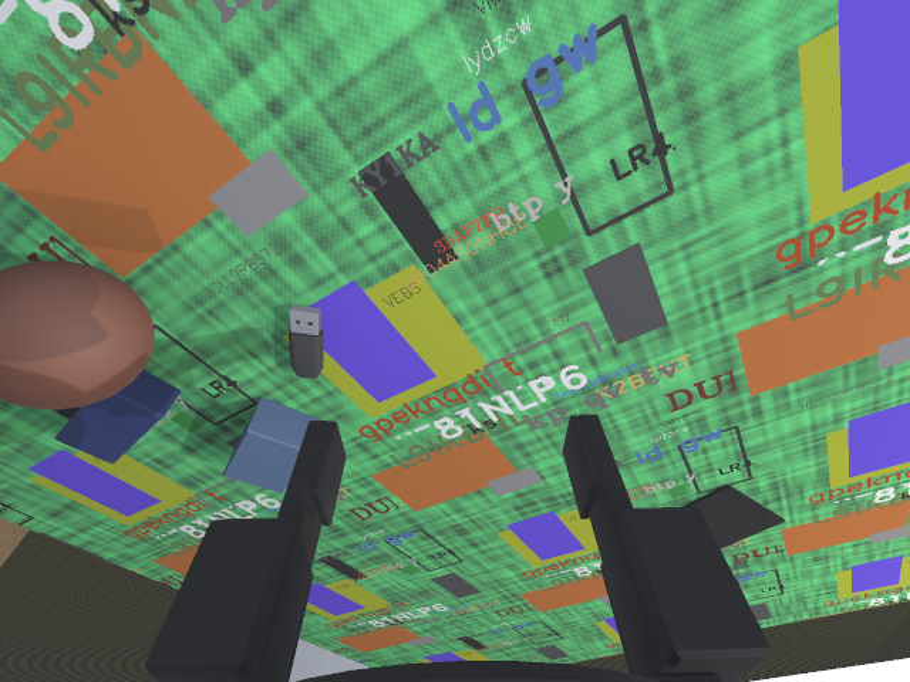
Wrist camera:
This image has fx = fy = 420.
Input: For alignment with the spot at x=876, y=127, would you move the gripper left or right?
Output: Hmm, right.
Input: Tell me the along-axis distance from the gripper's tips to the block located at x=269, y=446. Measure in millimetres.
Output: Around 57 millimeters forward.
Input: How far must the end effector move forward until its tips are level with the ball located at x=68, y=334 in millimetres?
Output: About 35 millimeters.
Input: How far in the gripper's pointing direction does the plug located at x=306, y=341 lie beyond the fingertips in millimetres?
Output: About 71 millimeters.
